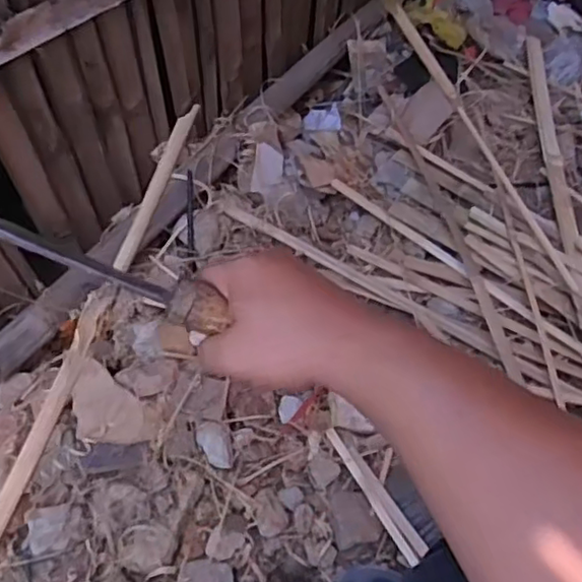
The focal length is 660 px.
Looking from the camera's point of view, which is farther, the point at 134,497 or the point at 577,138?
the point at 577,138

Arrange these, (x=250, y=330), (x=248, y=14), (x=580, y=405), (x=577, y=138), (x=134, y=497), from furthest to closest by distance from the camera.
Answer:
(x=577, y=138)
(x=248, y=14)
(x=580, y=405)
(x=134, y=497)
(x=250, y=330)

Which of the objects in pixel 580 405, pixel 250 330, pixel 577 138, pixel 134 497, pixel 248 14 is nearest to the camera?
pixel 250 330

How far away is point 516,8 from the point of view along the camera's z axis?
1132mm

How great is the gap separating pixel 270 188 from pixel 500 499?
0.67m

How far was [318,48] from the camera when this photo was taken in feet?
3.39

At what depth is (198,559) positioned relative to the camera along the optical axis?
2.293 ft

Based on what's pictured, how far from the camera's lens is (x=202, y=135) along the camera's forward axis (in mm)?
880

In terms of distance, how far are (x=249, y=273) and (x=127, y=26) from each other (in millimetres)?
420

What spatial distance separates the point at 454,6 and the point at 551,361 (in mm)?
652

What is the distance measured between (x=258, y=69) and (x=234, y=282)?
0.61m

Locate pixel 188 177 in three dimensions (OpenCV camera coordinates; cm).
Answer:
(-13.0, -14.4, 82.6)

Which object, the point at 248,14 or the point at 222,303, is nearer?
the point at 222,303

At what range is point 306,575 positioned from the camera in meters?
0.71

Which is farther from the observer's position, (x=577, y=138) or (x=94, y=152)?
(x=577, y=138)

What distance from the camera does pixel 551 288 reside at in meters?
0.82

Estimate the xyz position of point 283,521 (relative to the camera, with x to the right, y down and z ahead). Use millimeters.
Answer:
(-8, 249, 725)

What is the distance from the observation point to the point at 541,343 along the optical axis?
0.80 m

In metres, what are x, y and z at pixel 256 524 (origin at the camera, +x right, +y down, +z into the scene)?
(-0.037, 0.249, 0.715)

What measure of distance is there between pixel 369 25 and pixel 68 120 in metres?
0.62

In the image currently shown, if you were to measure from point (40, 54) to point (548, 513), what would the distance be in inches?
21.96

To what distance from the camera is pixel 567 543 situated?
0.28 metres

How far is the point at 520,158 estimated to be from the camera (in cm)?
97.4
